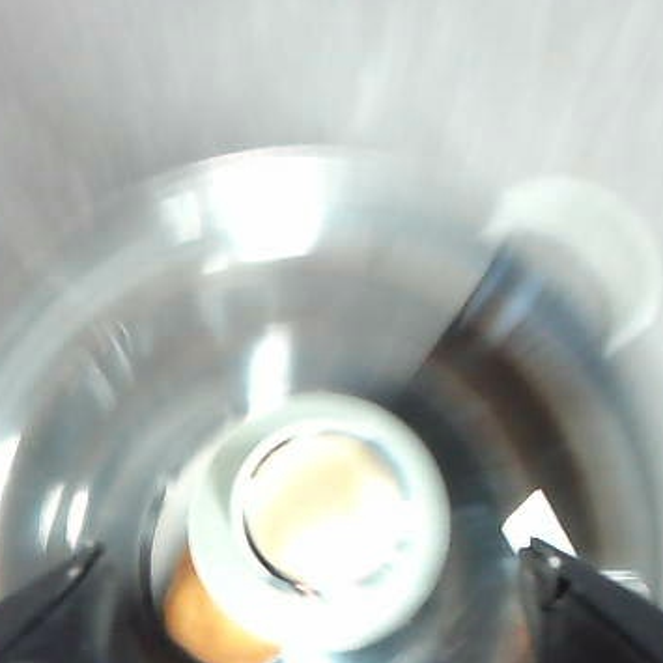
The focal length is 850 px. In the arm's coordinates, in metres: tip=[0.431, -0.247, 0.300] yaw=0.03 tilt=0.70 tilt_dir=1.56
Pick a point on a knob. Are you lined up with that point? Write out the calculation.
Knob: pixel (314, 544)
Where the gripper would land if it went straight down: (304, 623)
Error right in the image ≈ 0.003 m
Error up in the image ≈ 0.019 m
Image right, in the arm's axes = (cos(yaw), sin(yaw)) = (cos(0.03), sin(0.03)) = (1.000, 0.030)
Image up, in the arm's axes = (-sin(yaw), cos(yaw)) = (-0.030, 1.000)
Move = error right × image right + error up × image up = 0.003 × (1.000, 0.030) + 0.019 × (-0.030, 1.000) = (0.002, 0.019) m
New position = tip + move = (0.431, -0.247) + (0.002, 0.019) = (0.433, -0.228) m
Distance to move = √(0.002² + 0.019²) = 0.019 m
Lined up (within 0.02 m)? 0.019 < 0.02, so yes
